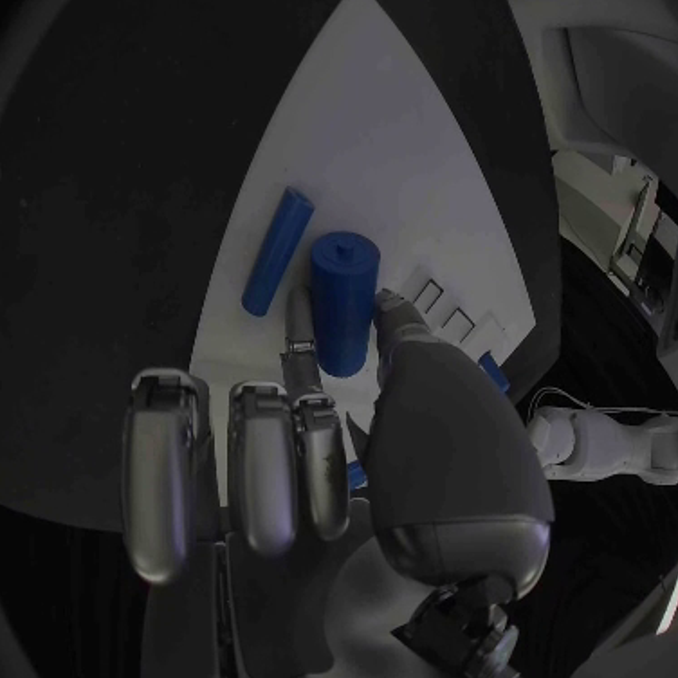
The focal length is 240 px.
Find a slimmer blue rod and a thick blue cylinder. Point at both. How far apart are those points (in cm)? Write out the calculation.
Slimmer blue rod: at (274, 253), depth ≈ 10.1 cm
Thick blue cylinder: at (341, 300), depth ≈ 10.9 cm
Offset across the image ≈ 3.4 cm
Depth offset = 10.9 − 10.1 = 0.8 cm
Straight-line distance = √(offset across the image² + depth offset²) = √(3.4² + 0.8²) = 3.5 cm
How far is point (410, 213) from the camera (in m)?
0.129
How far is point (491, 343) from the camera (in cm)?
26.4
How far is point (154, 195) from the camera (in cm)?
7.4
